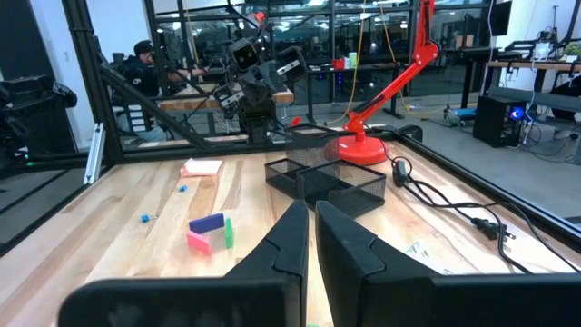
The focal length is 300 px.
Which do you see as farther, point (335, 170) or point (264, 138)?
point (264, 138)

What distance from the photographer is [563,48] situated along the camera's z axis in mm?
2866

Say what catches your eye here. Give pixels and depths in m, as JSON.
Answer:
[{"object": "person", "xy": [143, 62], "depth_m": 1.927}, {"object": "organizer", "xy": [329, 178], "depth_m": 0.532}]

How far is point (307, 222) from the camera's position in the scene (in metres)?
0.085

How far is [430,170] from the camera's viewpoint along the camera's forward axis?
59.2 cm

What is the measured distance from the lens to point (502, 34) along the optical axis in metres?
3.341

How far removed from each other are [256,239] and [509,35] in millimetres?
4384

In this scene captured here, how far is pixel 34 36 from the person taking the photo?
2.900m

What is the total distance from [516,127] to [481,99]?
1.472ft

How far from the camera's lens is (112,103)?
68.5cm

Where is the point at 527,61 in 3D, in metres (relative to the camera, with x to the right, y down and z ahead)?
(2.462, -1.025, 2.993)

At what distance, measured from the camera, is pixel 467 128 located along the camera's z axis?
367.2 centimetres

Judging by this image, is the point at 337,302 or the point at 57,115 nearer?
the point at 337,302

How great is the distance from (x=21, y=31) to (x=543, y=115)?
5321 millimetres

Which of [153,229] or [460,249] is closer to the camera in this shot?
[460,249]

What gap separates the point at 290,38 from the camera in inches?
169.43

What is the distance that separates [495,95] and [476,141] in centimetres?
50.9

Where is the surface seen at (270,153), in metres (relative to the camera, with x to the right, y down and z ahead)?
(-0.044, -0.018, 0.735)
